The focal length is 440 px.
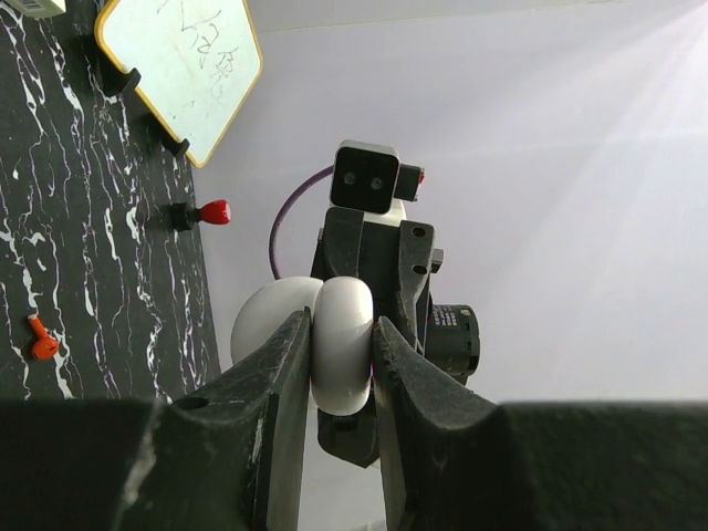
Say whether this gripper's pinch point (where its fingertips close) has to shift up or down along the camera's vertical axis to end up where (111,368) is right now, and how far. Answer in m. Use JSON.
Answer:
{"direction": "down", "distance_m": 0.076}

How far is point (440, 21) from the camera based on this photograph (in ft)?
2.47

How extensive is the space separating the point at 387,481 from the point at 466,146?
0.75 meters

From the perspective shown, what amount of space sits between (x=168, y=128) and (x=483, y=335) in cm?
60.2

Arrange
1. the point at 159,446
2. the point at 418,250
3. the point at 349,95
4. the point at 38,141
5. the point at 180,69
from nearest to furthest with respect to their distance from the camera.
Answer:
the point at 159,446 → the point at 418,250 → the point at 38,141 → the point at 180,69 → the point at 349,95

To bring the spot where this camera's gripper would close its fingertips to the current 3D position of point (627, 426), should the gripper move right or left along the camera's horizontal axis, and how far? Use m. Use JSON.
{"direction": "right", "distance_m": 0.023}

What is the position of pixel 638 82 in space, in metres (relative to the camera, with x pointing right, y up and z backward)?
(0.517, 0.329, -0.756)

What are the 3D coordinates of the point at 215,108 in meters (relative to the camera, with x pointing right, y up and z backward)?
(-0.193, 0.236, -0.637)

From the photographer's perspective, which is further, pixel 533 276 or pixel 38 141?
pixel 533 276

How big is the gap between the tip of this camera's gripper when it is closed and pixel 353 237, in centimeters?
10.5

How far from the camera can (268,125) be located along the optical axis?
75.9cm

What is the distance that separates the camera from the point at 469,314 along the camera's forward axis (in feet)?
1.08

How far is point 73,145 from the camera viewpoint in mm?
388

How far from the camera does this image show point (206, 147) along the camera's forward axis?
659mm

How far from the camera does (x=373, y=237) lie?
267 millimetres

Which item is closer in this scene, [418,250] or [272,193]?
[418,250]

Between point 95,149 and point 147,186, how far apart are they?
113 mm

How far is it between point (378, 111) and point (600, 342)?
22.56 inches

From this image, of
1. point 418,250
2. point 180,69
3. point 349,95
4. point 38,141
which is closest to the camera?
point 418,250

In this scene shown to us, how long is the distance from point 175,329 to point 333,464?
1.390 feet

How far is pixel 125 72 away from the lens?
17.50 inches

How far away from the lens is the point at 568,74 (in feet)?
2.48

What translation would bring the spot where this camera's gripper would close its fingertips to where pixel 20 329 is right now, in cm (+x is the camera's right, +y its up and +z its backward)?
(-22.5, -2.3, -14.9)

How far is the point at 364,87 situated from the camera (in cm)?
75.7

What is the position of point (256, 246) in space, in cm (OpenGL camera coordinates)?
(-15.8, 3.9, -76.6)

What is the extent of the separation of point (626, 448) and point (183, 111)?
624mm

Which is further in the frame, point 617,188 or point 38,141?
point 617,188
